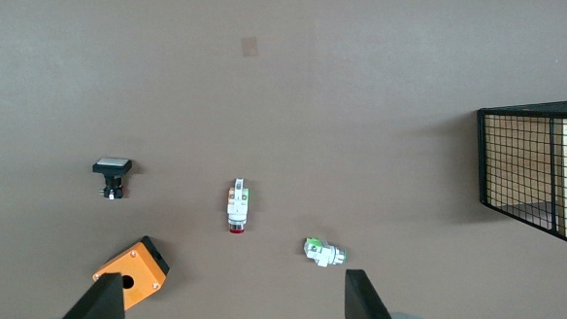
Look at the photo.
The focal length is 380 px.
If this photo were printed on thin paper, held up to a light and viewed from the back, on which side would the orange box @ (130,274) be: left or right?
right

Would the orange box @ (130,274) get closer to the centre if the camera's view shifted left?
yes

